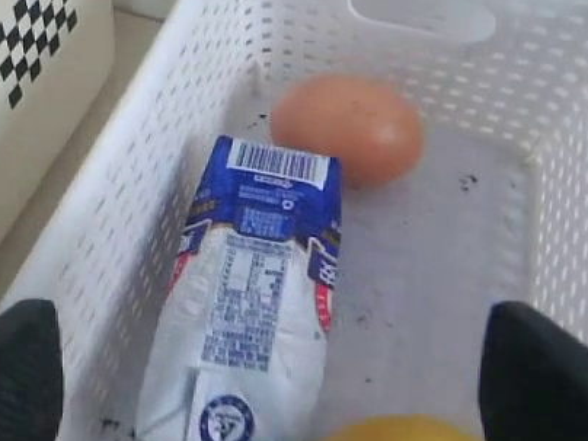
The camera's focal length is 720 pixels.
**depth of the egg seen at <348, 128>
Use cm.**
Around 26.7 cm

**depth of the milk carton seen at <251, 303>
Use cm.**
Around 20.5 cm

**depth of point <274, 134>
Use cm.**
Around 28.8 cm

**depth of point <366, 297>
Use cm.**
Around 26.2 cm

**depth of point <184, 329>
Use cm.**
Around 19.9 cm

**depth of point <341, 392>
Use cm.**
Around 24.4 cm

